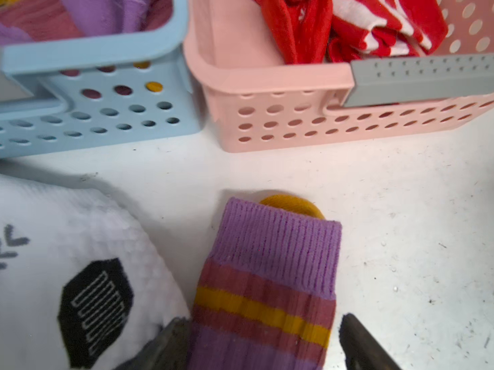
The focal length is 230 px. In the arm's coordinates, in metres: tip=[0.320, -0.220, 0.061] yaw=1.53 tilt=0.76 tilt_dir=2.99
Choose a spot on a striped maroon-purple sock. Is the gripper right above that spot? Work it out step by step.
Striped maroon-purple sock: pixel (264, 279)
Spot straight below the gripper: (254, 309)
Offset right in the image: about 0.006 m
Offset up in the image: about 0.015 m
Image right, in the arm's axes = (cos(yaw), sin(yaw)) = (cos(1.53), sin(1.53)) = (0.041, 0.999)
Image up, in the arm's axes = (-sin(yaw), cos(yaw)) = (-0.999, 0.041)
Move = offset right * image right + offset up * image up = 0.006 * (0.041, 0.999) + 0.015 * (-0.999, 0.041) = (-0.015, 0.007) m
Goal = tip + move = (0.320, -0.220) + (-0.015, 0.007) = (0.305, -0.213) m
Length of the move = sqrt((-0.015)^2 + 0.007^2) = 0.017 m
Lined up (within 0.02 m)? 0.017 < 0.02, so yes
